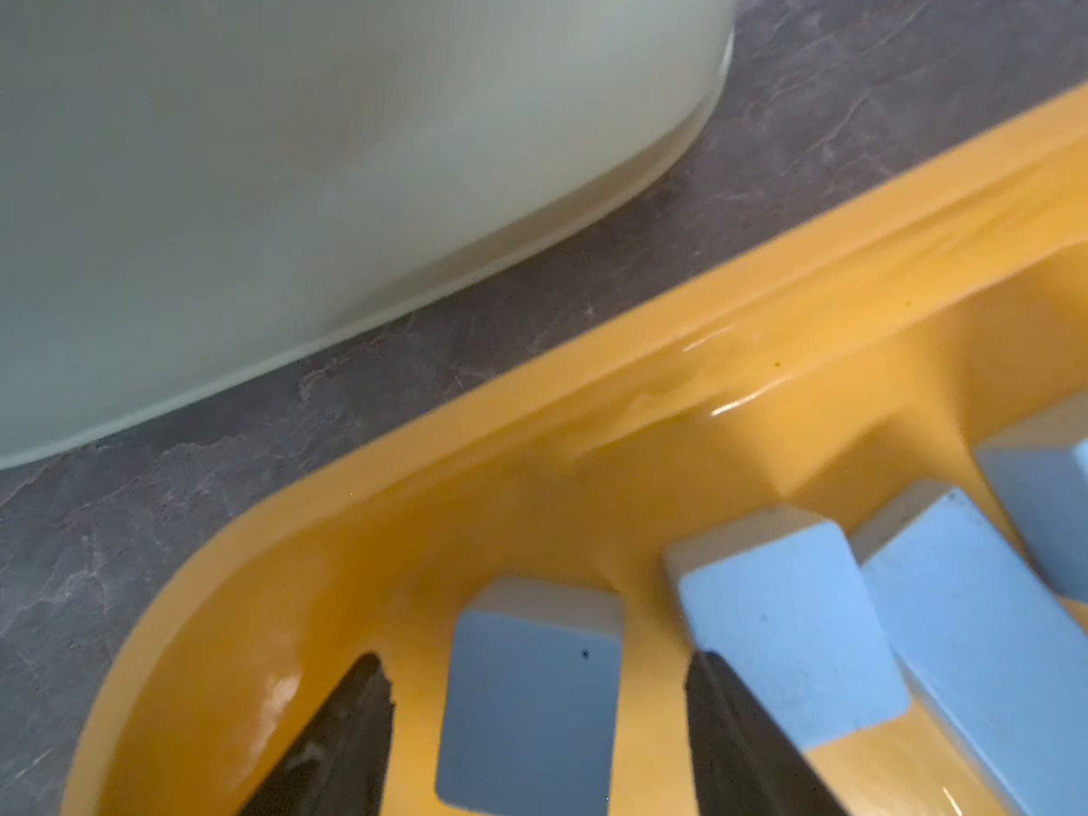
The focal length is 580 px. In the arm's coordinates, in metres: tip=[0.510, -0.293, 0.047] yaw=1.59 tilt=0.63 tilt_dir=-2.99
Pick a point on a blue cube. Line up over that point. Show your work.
Blue cube: at (530, 715)
Spot straight below the gripper: (541, 653)
Error right in the picture: about -0.002 m
Error up in the picture: about -0.010 m
Picture right, in the arm's axes = (cos(yaw), sin(yaw)) = (cos(1.59), sin(1.59)) = (-0.019, 1.000)
Picture up, in the arm's axes = (-sin(yaw), cos(yaw)) = (-1.000, -0.019)
Move = error right * picture right + error up * picture up = -0.002 * (-0.019, 1.000) + (-0.010) * (-1.000, -0.019) = (0.010, -0.002) m
Target = tip + move = (0.510, -0.293) + (0.010, -0.002) = (0.520, -0.295) m
Distance to move = sqrt(0.010^2 + (-0.002)^2) = 0.010 m
Lined up before moving (within 0.02 m)? 0.010 < 0.02, so yes
